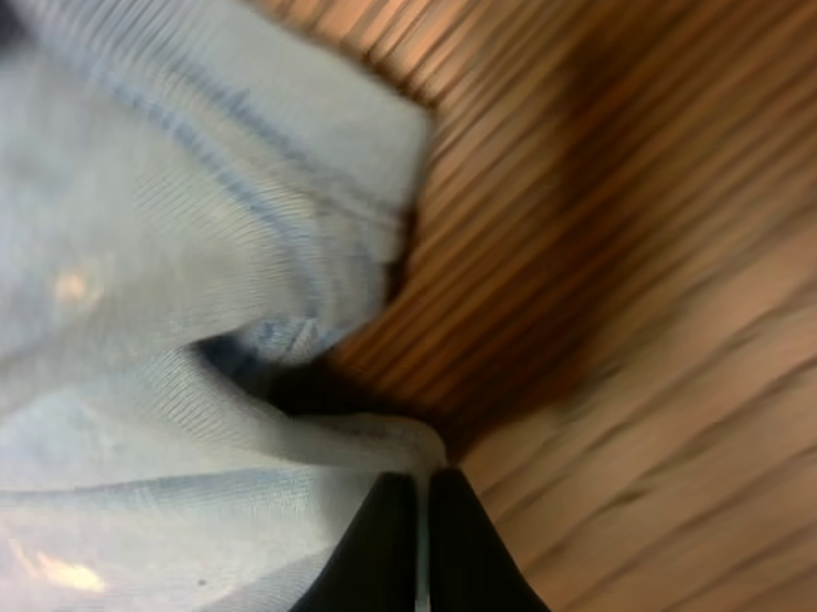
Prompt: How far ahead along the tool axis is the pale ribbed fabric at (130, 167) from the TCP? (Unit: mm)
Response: That'd be 18 millimeters.

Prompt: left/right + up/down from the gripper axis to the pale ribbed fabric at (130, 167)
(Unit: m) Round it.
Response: It's 0.04 meters left and 0.05 meters up in the gripper's frame.

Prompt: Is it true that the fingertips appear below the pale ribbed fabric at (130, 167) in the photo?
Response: Yes.

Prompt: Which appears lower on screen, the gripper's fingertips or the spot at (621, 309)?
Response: The gripper's fingertips are lower in the image.

